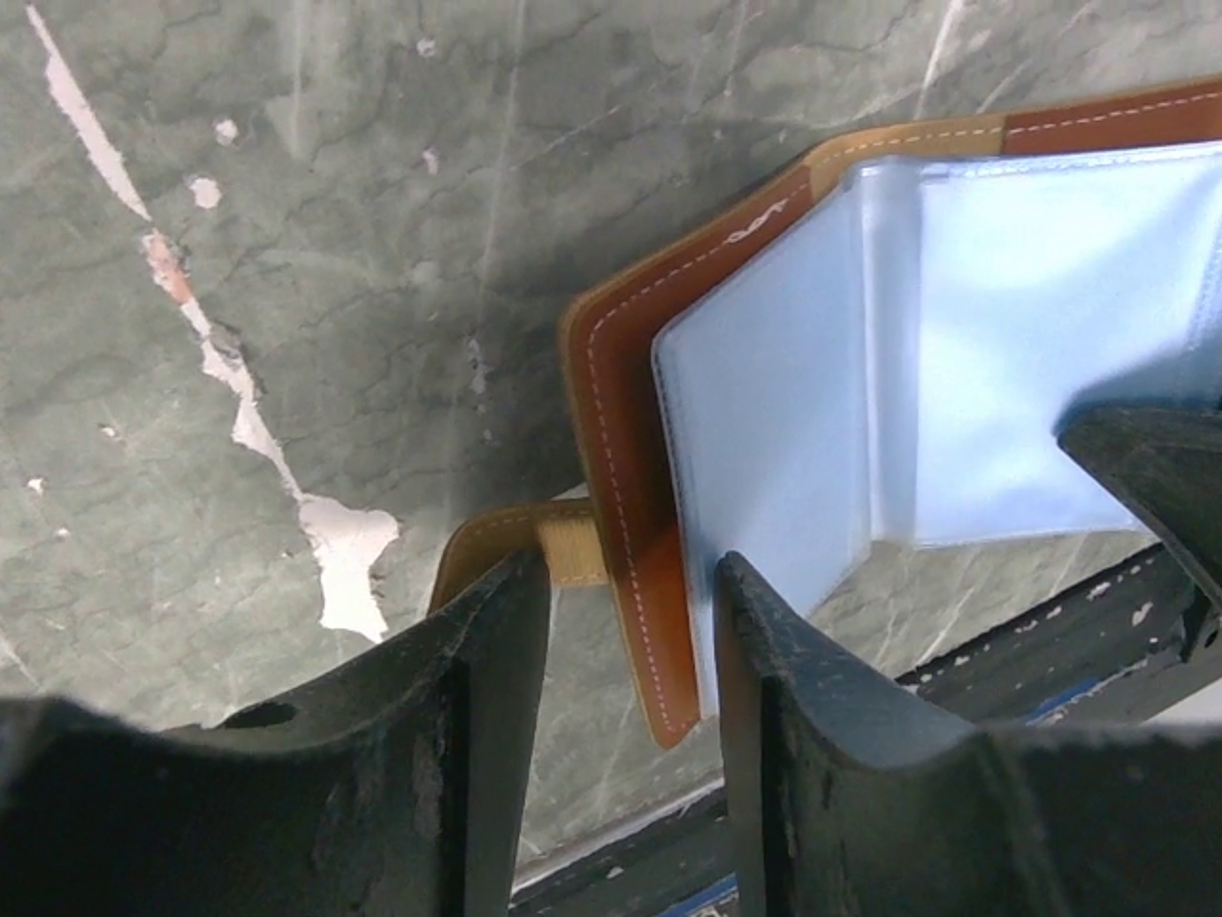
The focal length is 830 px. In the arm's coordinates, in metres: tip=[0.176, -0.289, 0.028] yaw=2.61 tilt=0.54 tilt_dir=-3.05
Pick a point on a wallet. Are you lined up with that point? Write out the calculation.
Wallet: pixel (606, 535)
Going straight down, the gripper lands at: (628, 560)
Error right in the image: about -0.007 m
Error up in the image: about 0.014 m
Image right, in the arm's axes = (cos(yaw), sin(yaw)) = (cos(2.61), sin(2.61)) = (-0.862, 0.507)
Image up, in the arm's axes = (-sin(yaw), cos(yaw)) = (-0.507, -0.862)
Move = error right * image right + error up * image up = -0.007 * (-0.862, 0.507) + 0.014 * (-0.507, -0.862) = (-0.001, -0.016) m
Target = tip + move = (0.176, -0.289) + (-0.001, -0.016) = (0.175, -0.305) m
Distance to move = sqrt((-0.001)^2 + (-0.016)^2) = 0.016 m
Lined up (within 0.02 m)? 0.016 < 0.02, so yes
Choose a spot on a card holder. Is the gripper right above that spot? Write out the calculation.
Card holder: pixel (993, 295)
Going straight down, the gripper lands at: (628, 560)
Error right in the image: about 0.078 m
Error up in the image: about 0.038 m
Image right, in the arm's axes = (cos(yaw), sin(yaw)) = (cos(2.61), sin(2.61)) = (-0.862, 0.507)
Image up, in the arm's axes = (-sin(yaw), cos(yaw)) = (-0.507, -0.862)
Move = error right * image right + error up * image up = 0.078 * (-0.862, 0.507) + 0.038 * (-0.507, -0.862) = (-0.087, 0.007) m
Target = tip + move = (0.176, -0.289) + (-0.087, 0.007) = (0.089, -0.282) m
Distance to move = sqrt((-0.087)^2 + 0.007^2) = 0.087 m
Lined up (within 0.02 m)? 0.087 >= 0.02, so no
